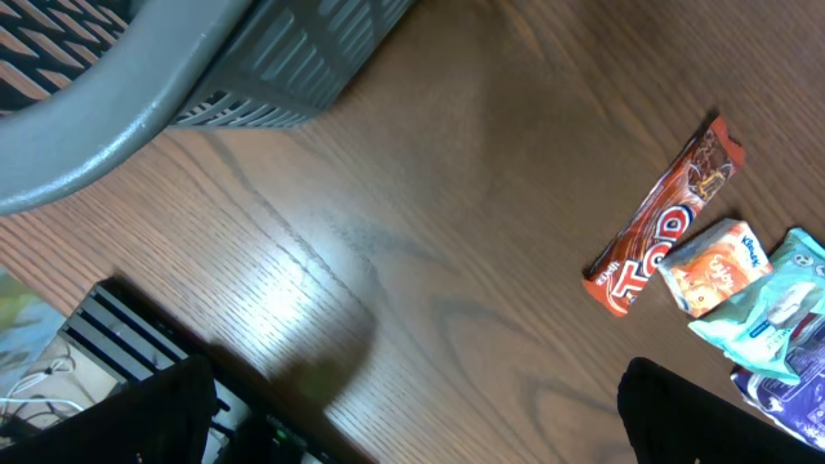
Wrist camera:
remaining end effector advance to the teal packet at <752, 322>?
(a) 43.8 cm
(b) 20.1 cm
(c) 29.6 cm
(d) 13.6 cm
b
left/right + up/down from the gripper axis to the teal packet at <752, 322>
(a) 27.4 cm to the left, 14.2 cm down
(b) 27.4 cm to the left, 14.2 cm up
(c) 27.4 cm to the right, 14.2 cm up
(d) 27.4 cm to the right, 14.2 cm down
d
